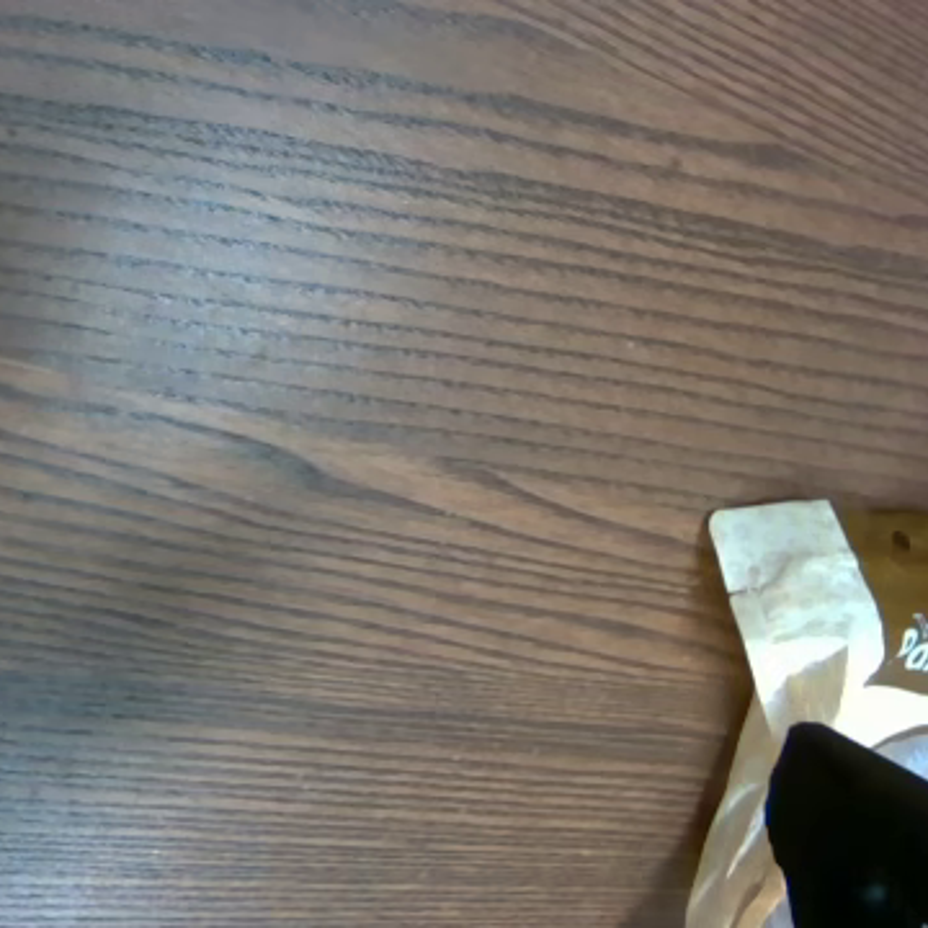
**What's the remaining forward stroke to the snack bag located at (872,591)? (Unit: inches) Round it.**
roughly 6 inches

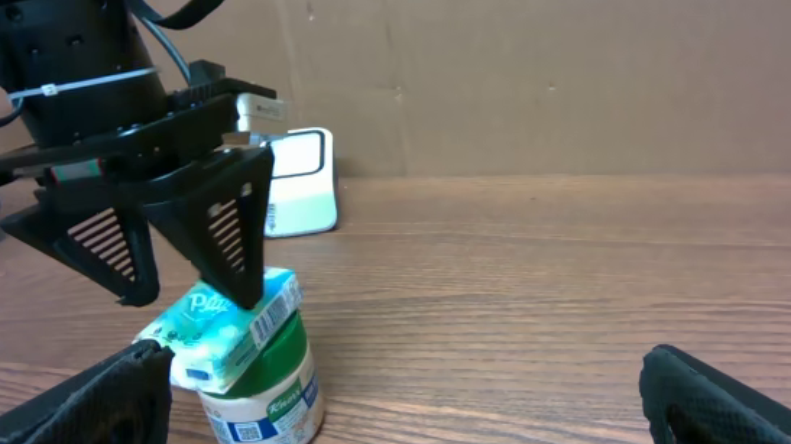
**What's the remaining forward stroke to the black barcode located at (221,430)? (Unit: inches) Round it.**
roughly 4 inches

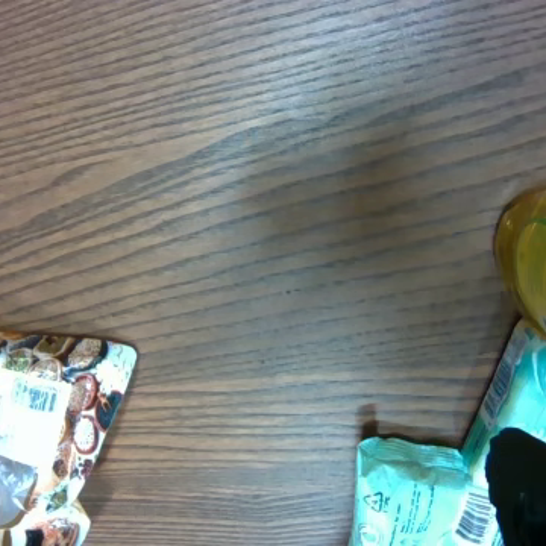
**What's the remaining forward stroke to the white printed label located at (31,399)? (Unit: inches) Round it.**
roughly 5 inches

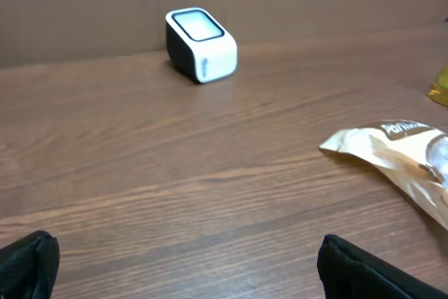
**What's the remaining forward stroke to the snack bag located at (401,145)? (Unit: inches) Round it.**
roughly 7 inches

